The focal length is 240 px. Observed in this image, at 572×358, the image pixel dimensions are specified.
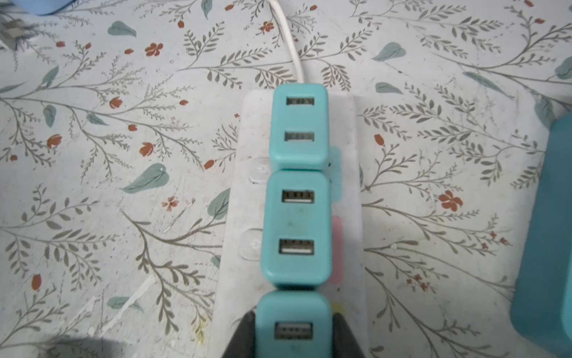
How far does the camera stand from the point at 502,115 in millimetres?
189

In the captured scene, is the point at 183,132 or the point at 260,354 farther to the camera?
the point at 183,132

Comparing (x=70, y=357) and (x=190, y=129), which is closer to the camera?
(x=70, y=357)

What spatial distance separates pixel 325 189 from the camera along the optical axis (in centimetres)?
9.4

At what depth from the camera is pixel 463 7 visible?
236mm

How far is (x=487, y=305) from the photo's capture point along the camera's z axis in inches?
5.53

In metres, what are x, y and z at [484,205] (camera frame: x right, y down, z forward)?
(0.138, 0.017, 0.163)

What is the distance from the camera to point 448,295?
144 millimetres

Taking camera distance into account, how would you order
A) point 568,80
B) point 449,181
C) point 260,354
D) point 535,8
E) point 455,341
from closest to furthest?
point 260,354
point 455,341
point 449,181
point 568,80
point 535,8

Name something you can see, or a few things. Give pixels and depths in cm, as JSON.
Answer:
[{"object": "teal plug", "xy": [293, 348], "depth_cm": 7.4}, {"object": "white power strip", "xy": [236, 239], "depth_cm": 13.5}]

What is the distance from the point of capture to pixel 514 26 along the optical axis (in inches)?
8.79

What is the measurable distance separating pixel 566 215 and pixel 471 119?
0.281 feet

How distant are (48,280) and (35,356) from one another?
40 millimetres

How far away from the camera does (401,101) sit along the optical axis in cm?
20.0

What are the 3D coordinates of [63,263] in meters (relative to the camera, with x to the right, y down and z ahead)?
(-0.147, 0.053, 0.166)

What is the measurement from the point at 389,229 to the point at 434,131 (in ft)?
0.280

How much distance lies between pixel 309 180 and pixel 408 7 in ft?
0.794

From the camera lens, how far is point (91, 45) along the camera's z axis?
0.243 m
